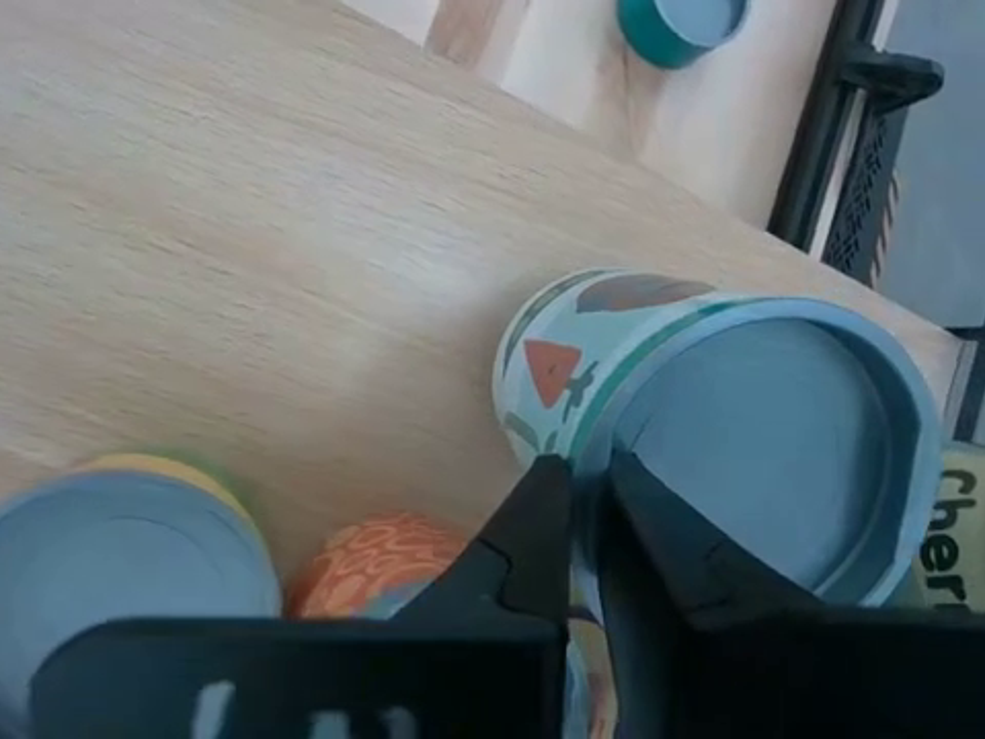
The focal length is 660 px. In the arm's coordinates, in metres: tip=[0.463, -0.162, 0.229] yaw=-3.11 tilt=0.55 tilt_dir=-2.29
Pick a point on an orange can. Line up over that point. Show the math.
Orange can: pixel (382, 565)
Spot straight below the gripper: (445, 452)
Error right in the picture ~ -0.021 m
Error up in the picture ~ -0.023 m
Picture right, in the arm's axes = (cos(yaw), sin(yaw)) = (cos(-3.11), sin(-3.11)) = (-1.000, -0.032)
Picture up, in the arm's axes = (-sin(yaw), cos(yaw)) = (0.032, -1.000)
Move = error right * picture right + error up * picture up = -0.021 * (-1.000, -0.032) + (-0.023) * (0.032, -1.000) = (0.020, 0.024) m
Goal = tip + move = (0.463, -0.162) + (0.020, 0.024) = (0.483, -0.138) m
Distance to move = sqrt(0.020**2 + 0.024**2) = 0.031 m
Lined up already (within 0.02 m)? 0.031 >= 0.02, so no
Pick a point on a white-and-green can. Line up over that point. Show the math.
White-and-green can: pixel (745, 419)
Spot straight below the gripper: (445, 452)
Error right in the picture ~ 0.029 m
Error up in the picture ~ 0.010 m
Picture right, in the arm's axes = (cos(yaw), sin(yaw)) = (cos(-3.11), sin(-3.11)) = (-1.000, -0.032)
Picture up, in the arm's axes = (-sin(yaw), cos(yaw)) = (0.032, -1.000)
Move = error right * picture right + error up * picture up = 0.029 * (-1.000, -0.032) + 0.010 * (0.032, -1.000) = (-0.029, -0.011) m
Goal = tip + move = (0.463, -0.162) + (-0.029, -0.011) = (0.434, -0.173) m
Distance to move = sqrt((-0.029)**2 + (-0.011)**2) = 0.031 m
Lined up already (within 0.02 m)? 0.031 >= 0.02, so no
